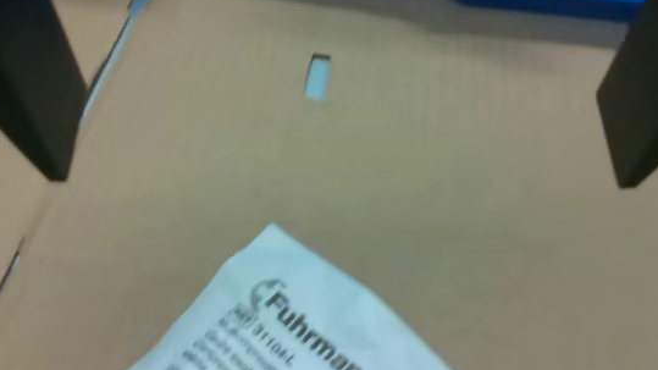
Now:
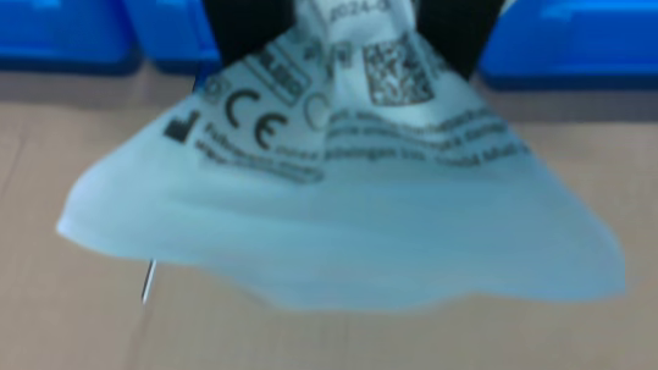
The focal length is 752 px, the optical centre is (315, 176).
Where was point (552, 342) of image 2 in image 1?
[489, 235]
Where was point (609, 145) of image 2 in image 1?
[569, 68]
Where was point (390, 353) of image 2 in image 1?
[320, 228]
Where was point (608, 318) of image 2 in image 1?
[549, 219]
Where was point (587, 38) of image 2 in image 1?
out of view
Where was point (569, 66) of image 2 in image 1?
out of view
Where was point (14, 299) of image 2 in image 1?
out of view
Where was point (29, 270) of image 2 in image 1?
out of view
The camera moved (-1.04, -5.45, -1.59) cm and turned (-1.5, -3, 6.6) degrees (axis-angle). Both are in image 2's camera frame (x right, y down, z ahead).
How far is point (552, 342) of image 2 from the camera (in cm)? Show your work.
Same point in image 1: (489, 235)
Lens distortion: small
With the camera's turn undone = (489, 235) rotated by (1.5, 3, -6.6) degrees = (535, 193)
Disparity in y = 193 - 342 = -149 px
Pixels from centre = 193 - 176 = 17 px
Depth = (focal length × move down - pixels from centre × move ahead) / disparity = (752 × (-5.45) - 17 × (-1.59)) / (-149) = (-4098.4 - (-27.03)) / (-149) = -4071.37 / (-149) = 27.3 cm
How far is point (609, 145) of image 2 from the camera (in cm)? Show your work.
Same point in image 1: (569, 68)
Lens distortion: small
With the camera's turn undone = (569, 68) rotated by (1.5, 3, -6.6) degrees = (599, 14)
Disparity in y = 14 - 145 = -131 px
Pixels from centre = 14 - 176 = -162 px
Depth = (focal length × move down - pixels from centre × move ahead) / disparity = (752 × (-5.45) - (-162) × (-1.59)) / (-131) = (-4098.4 - 257.58) / (-131) = -4355.98 / (-131) = 33.3 cm
